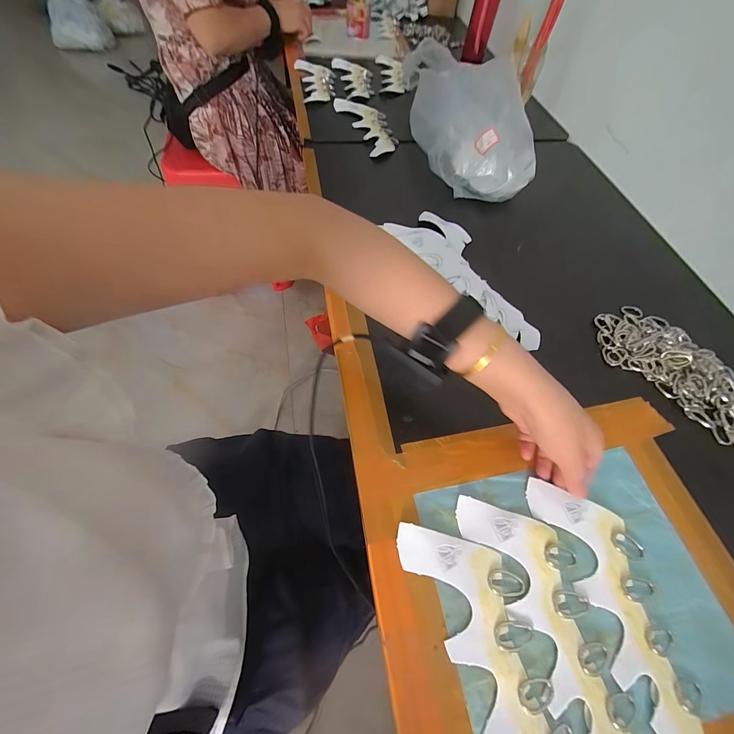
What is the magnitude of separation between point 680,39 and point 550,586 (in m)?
1.067

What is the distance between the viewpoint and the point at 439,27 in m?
0.957

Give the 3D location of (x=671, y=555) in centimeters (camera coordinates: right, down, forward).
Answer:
(29.4, 18.2, 31.3)

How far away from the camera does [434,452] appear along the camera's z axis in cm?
34.5

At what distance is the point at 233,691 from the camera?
339 mm

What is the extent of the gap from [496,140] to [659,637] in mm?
631

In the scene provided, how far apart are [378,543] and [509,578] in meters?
0.121

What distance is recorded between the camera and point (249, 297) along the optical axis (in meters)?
1.288

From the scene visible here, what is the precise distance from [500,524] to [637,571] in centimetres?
13.0

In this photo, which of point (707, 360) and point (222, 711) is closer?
point (222, 711)

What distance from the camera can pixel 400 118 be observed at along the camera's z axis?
74.5 cm

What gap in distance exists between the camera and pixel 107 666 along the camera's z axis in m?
0.207

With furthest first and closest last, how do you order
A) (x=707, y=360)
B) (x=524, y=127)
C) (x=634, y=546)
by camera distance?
(x=524, y=127)
(x=707, y=360)
(x=634, y=546)

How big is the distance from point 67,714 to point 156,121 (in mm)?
1202

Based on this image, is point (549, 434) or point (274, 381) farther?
point (274, 381)

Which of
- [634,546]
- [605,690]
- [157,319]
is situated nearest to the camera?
[605,690]

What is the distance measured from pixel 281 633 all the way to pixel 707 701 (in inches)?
15.39

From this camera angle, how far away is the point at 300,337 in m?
1.262

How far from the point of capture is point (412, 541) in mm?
297

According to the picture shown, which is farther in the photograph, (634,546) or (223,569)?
(223,569)

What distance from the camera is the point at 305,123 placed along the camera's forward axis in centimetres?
92.1

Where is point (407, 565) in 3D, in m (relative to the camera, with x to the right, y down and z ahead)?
(0.036, 0.178, 0.290)

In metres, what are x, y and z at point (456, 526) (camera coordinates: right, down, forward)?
(0.085, 0.152, 0.309)
